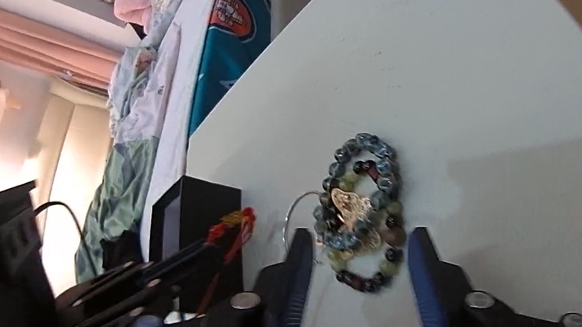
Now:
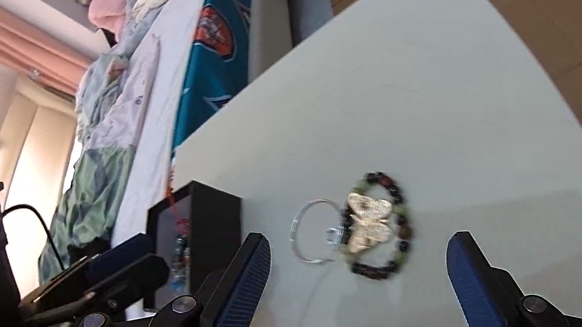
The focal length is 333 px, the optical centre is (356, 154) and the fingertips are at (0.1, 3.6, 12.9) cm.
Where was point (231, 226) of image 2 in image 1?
[227, 221]
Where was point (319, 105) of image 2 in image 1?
[312, 80]
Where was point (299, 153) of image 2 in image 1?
[292, 137]
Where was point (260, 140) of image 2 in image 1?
[257, 125]
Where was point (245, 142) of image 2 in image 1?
[245, 127]
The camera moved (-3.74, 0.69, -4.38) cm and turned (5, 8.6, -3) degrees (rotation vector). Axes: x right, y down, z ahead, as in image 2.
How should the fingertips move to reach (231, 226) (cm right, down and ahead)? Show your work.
Same point in image 1: (227, 221)
Lens distortion: small
With the camera's turn undone = (227, 221) rotated by (-5, -8.6, 3) degrees = (157, 249)
Shift in x = 157 - 231 = -74 px
Pixels from centre = 157 - 356 = -199 px
Depth = (focal length * move right - pixels from centre * move ahead) / shift = (333 * (-3.74) - (-199) * (-4.38)) / (-74) = (-1245.42 - 871.62) / (-74) = -2117.04 / (-74) = 28.6 cm
Right of the camera: about -11.5 cm
Down from the camera: about 6.6 cm
From the fingertips = (right, down, depth) - fingertips = (-11.5, 6.6, 28.6) - (0.1, 3.6, 12.9) = (-11.6, 3.0, 15.7) cm
Is that point where the fingertips would close? no
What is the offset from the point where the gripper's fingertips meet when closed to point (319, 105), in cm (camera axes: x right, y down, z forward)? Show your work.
Same point in image 1: (312, 80)
Lens distortion: small
With the camera's turn undone = (312, 80) rotated by (-5, -8.6, 3) degrees = (264, 105)
Shift in x = 264 - 319 = -55 px
Pixels from centre = 264 - 356 = -92 px
Depth = (focal length * move right - pixels from centre * move ahead) / shift = (333 * (-3.74) - (-92) * (-4.38)) / (-55) = (-1245.42 - 402.96) / (-55) = -1648.38 / (-55) = 30.0 cm
Right of the camera = (x - centre x) * depth / focal length = (319 - 356) * 30.0 / 333 = -3.3 cm
Down from the camera = (y - centre y) * depth / focal length = (105 - 154) * 30.0 / 333 = -4.4 cm
From the fingertips = (right, down, depth) - fingertips = (-3.3, -4.4, 30.0) - (0.1, 3.6, 12.9) = (-3.4, -8.0, 17.1) cm
Is that point where the fingertips would close? no
